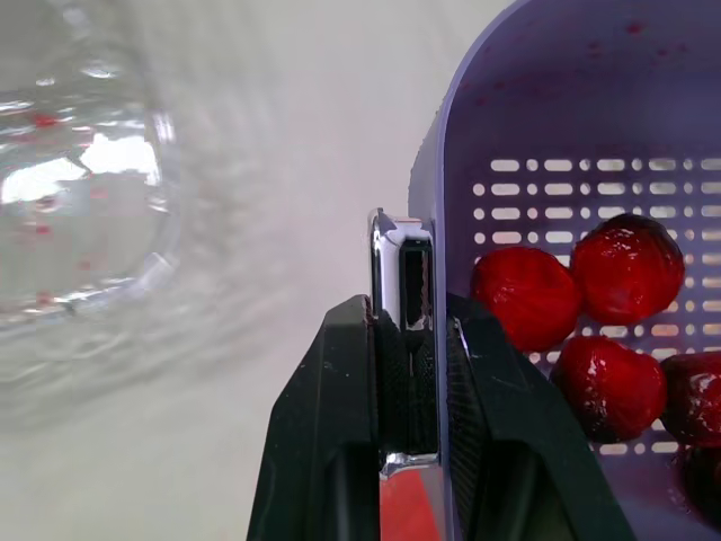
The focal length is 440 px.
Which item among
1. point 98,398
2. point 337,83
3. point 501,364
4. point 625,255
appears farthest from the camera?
point 337,83

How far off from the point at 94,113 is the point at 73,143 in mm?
19

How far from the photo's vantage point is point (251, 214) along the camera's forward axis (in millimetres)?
236

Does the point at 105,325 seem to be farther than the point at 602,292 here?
Yes

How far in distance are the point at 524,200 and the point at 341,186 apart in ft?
0.452

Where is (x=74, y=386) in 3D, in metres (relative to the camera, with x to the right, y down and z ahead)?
(-0.138, 0.056, 0.211)

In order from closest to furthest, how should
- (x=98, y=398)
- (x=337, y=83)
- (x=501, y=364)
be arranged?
1. (x=501, y=364)
2. (x=98, y=398)
3. (x=337, y=83)

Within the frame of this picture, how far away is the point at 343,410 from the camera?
2.40 inches

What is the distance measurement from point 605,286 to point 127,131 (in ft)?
0.766

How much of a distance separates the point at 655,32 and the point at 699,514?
5.01 inches

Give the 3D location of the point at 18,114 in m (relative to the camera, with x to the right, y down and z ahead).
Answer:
(-0.174, -0.078, 0.223)

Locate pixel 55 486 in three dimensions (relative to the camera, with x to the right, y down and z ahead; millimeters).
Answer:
(-141, 100, 203)

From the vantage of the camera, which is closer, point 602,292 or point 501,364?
point 501,364

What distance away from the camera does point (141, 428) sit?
0.213 meters

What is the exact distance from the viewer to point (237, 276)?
23.1 cm

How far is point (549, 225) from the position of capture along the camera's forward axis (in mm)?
129

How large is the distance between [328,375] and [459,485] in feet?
0.087

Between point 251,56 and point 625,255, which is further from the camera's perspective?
point 251,56

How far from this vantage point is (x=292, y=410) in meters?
0.063

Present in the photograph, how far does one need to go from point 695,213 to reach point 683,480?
78 mm

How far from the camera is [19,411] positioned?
205 mm

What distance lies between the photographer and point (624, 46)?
0.102 metres

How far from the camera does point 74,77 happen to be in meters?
0.231
